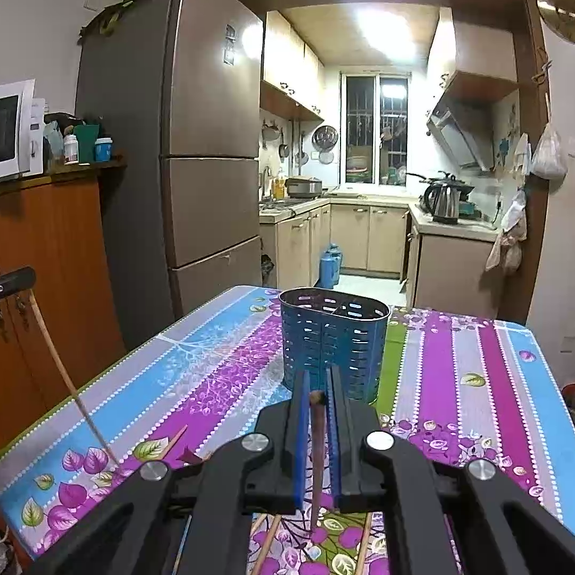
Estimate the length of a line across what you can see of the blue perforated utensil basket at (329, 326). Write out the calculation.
Real size ≈ 14.0 cm
Opposite edges: (282, 335), (382, 351)
Apparent size = √((382 - 282)² + (351 - 335)²) = 101 px
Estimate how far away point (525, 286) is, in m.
1.394
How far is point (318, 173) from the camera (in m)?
3.455
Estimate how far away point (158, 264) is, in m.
0.984
